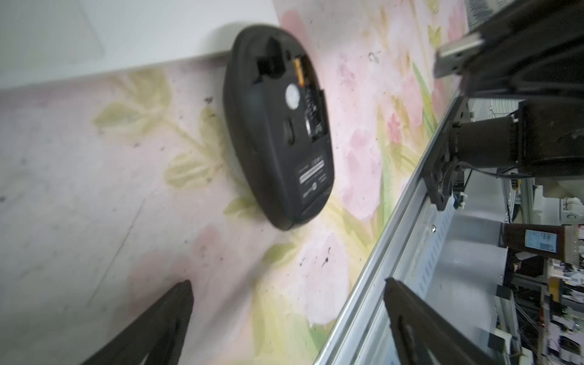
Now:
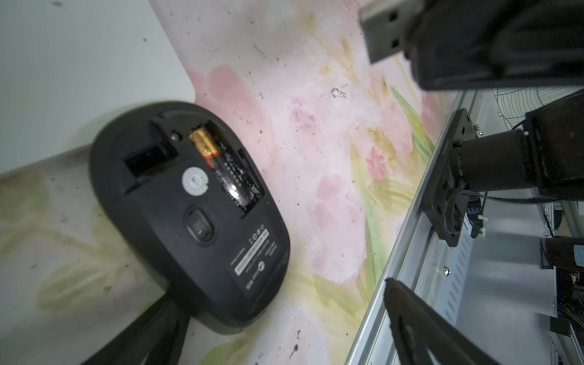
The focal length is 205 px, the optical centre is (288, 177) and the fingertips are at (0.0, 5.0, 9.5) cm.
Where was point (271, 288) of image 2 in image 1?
[316, 207]
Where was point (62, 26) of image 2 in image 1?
out of view
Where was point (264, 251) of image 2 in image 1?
[318, 176]
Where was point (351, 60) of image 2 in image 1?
[386, 30]
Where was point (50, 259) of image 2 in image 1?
[172, 146]
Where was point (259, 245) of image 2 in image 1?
[316, 170]
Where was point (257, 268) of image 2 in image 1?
[311, 186]
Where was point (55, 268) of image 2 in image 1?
[175, 154]
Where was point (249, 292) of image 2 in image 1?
[304, 200]
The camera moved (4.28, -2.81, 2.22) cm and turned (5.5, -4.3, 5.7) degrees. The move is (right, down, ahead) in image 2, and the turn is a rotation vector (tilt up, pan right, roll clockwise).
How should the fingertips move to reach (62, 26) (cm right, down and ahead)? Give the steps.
In image 1: out of view, so can't triangulate
Depth by eye ≈ 7.9 cm
Right of the camera ≈ -8.8 cm
Down from the camera ≈ -5.5 cm
Offset = (right, down, depth) - fingertips = (-8.8, -5.5, 7.9) - (0.0, 5.0, 9.5) = (-8.8, -10.5, -1.6) cm
If I closed now, would that point be between the fingertips? no
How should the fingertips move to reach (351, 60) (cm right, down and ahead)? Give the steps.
In image 1: (386, 30)
Lens distortion: small
Without the rotation = (386, 30) rotated by (-5.5, 4.3, -5.7) degrees = (385, 44)
Disparity in x = 385 - 351 = 34 px
Pixels from centre = 385 - 288 = 97 px
Depth = (focal length × move right - pixels from centre × move ahead) / disparity = (205 × 4.28 - 97 × 2.22) / 34 = (877.4 - 215.34) / 34 = 662.06 / 34 = 19.5 cm
Right of the camera ≈ 6.0 cm
Down from the camera ≈ -10.4 cm
Offset = (right, down, depth) - fingertips = (6.0, -10.4, 19.5) - (0.0, 5.0, 9.5) = (6.0, -15.4, 10.0) cm
If I closed now, would that point be between the fingertips? no
